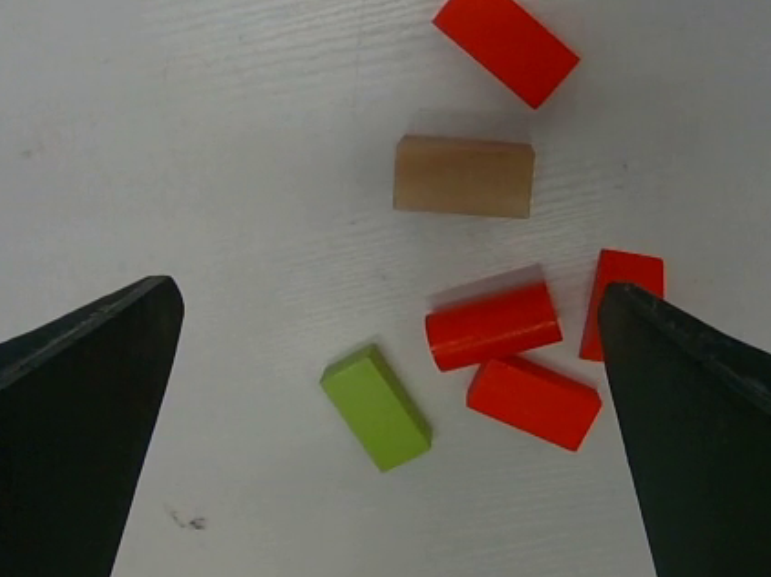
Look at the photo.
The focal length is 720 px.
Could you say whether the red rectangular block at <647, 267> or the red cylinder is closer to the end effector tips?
Weighing the red rectangular block at <647, 267> against the red cylinder, the one closer to the hand is the red cylinder.
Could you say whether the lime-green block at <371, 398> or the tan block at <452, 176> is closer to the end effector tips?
Weighing the lime-green block at <371, 398> against the tan block at <452, 176>, the one closer to the hand is the tan block.
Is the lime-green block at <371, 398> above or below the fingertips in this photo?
In the photo, the lime-green block at <371, 398> is below the fingertips.
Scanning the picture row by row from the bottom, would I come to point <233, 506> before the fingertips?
Yes.
